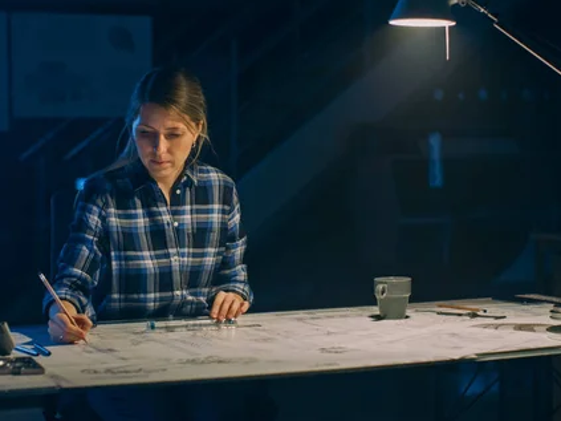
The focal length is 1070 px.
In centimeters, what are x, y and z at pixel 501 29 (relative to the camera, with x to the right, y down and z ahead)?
(58, -47, 279)

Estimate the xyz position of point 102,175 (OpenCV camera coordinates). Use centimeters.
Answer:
(-47, -9, 282)

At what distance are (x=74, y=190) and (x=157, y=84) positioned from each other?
1.81ft

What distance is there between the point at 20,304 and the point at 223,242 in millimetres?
3443

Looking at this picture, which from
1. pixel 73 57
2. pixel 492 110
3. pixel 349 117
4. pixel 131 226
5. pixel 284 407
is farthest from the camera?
pixel 492 110

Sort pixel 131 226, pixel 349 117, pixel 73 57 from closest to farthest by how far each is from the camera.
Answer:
pixel 131 226 → pixel 73 57 → pixel 349 117

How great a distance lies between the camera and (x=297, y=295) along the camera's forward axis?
6.90 meters

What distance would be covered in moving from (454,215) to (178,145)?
591 centimetres

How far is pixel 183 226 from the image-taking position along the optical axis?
2890 mm

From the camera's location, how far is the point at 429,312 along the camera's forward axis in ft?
9.56

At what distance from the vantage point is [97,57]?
6.23 m

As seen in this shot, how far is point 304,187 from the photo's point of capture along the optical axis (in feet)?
24.1

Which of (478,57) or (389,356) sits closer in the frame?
(389,356)

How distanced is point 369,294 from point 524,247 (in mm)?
2164

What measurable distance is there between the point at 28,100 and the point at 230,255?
3.55 metres

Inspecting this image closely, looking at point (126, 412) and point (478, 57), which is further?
point (478, 57)

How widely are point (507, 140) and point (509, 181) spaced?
35cm

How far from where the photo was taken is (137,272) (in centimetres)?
280

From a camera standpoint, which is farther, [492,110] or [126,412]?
[492,110]

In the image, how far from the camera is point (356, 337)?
2.52 meters

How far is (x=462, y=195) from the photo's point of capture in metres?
8.57

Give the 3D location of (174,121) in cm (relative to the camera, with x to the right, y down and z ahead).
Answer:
(-27, -23, 274)

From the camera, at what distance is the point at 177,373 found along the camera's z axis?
2.07 m
